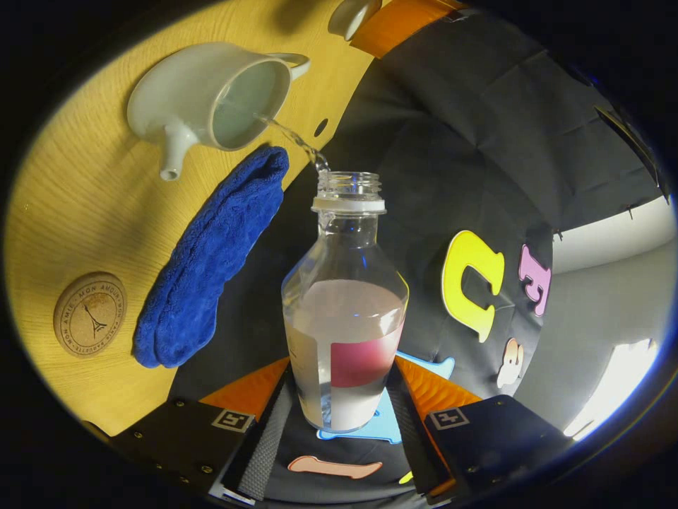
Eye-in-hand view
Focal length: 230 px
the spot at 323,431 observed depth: 0.115 metres
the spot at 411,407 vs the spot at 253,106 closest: the spot at 411,407
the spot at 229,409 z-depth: 0.063 metres
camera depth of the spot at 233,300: 0.425 metres
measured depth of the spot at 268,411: 0.071 metres
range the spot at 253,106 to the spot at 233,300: 0.420 metres
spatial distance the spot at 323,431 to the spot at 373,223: 0.162 metres
